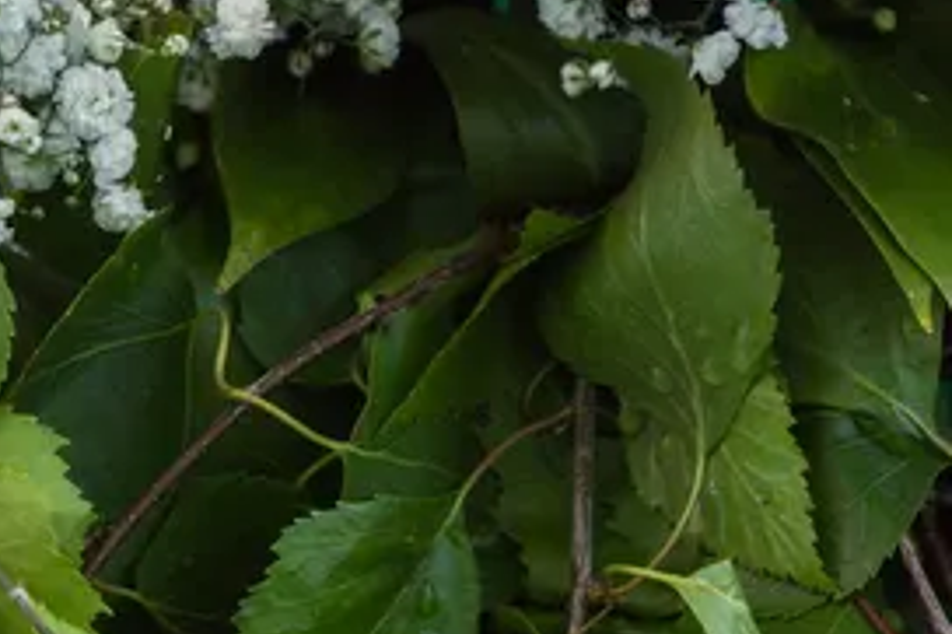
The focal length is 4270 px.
what depth is the broad green leaf seen at (670, 288) at
[mm] Roughly is fine. Return JSON.
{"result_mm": 591}

I need to know if the thin stem seen at (274, 383) is closer than 300 millimeters to the camera. Return JSON.
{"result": false}

Could you estimate how far the point at (316, 215) is from the camera in mm? Roughly is fine. Return JSON.
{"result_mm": 618}

